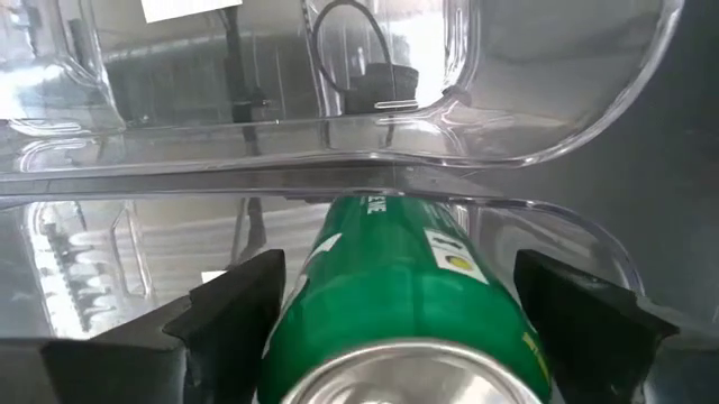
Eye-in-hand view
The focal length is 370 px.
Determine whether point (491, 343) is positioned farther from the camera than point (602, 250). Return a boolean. false
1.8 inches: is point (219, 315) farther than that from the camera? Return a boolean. true
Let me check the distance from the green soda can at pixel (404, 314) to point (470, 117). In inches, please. 5.1
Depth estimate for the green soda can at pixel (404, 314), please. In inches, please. 2.6
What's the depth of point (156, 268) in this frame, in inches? 7.7
